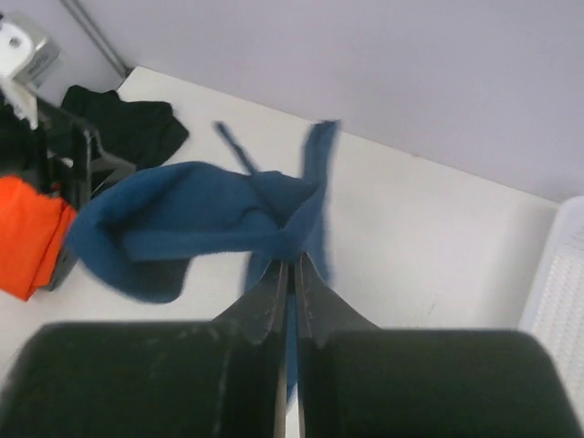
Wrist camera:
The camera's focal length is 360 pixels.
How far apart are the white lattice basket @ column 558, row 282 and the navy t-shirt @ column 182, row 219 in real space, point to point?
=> About 59.6 cm.
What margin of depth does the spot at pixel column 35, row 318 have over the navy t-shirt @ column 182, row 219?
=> About 48.2 cm.
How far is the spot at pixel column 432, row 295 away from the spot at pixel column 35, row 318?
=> About 69.9 cm.
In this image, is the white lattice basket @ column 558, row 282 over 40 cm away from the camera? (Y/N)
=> Y.
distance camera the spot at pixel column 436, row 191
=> About 62.3 cm.
